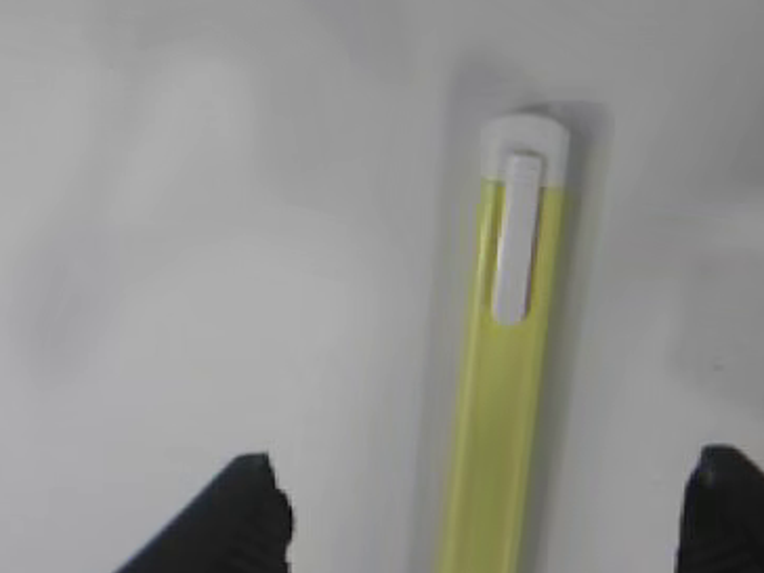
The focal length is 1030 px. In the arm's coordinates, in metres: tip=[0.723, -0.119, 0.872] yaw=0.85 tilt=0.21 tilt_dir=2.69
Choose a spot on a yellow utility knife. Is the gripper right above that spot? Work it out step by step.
Yellow utility knife: pixel (500, 473)
Going straight down, the gripper lands at: (488, 330)
Error right in the image ≈ 0.002 m
Error up in the image ≈ -0.027 m
Image right, in the arm's axes = (cos(yaw), sin(yaw)) = (cos(0.85), sin(0.85)) = (0.660, 0.751)
Image up, in the arm's axes = (-sin(yaw), cos(yaw)) = (-0.751, 0.660)
Move = error right * image right + error up * image up = 0.002 * (0.660, 0.751) + (-0.027) * (-0.751, 0.660) = (0.022, -0.016) m
Goal = tip + move = (0.723, -0.119) + (0.022, -0.016) = (0.745, -0.135) m
Length of the move = sqrt(0.022^2 + (-0.016)^2) = 0.027 m
Lined up (within 0.02 m)? 0.027 >= 0.02, so no
